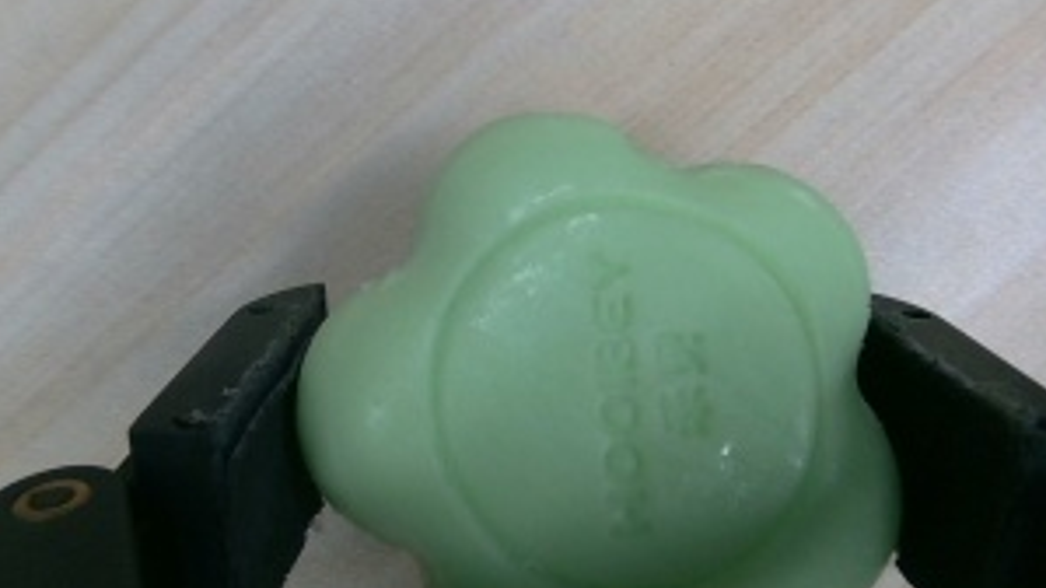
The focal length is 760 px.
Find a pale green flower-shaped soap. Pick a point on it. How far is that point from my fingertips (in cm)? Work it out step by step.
Where the fingertips would meet: at (575, 341), depth ≈ 11.4 cm
Pale green flower-shaped soap: at (589, 425), depth ≈ 7.1 cm
Forward = object depth - fingertip depth = 7.1 - 11.4 = -4.3 cm
Right of the fingertips ≈ -0.2 cm
Down from the fingertips ≈ 0.5 cm
Straight-line distance = √(forward² + right² + down²) = √((-4.3)² + (-0.2)² + 0.5²) = 4.3 cm
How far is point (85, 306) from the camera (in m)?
0.114
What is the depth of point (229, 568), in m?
0.066
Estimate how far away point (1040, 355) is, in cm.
12.1
